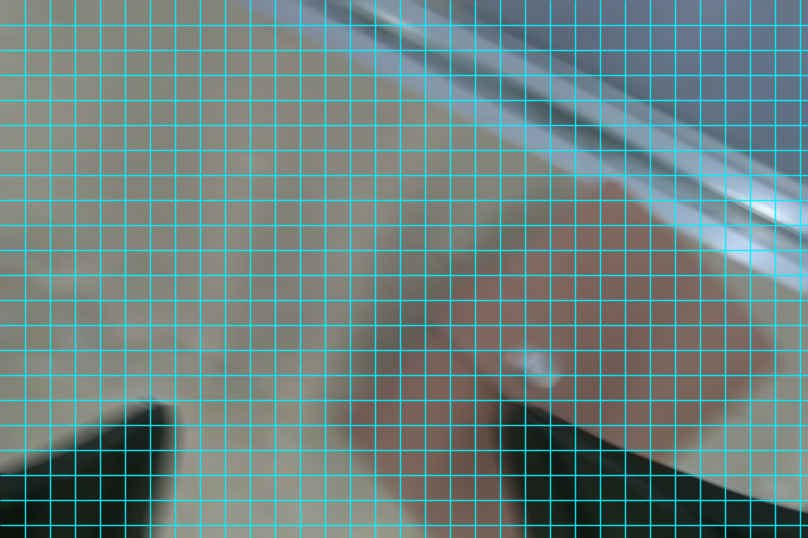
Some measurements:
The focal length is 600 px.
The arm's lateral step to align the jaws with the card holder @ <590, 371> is 7.4 centimetres to the right.
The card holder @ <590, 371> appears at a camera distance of 17.5 centimetres.
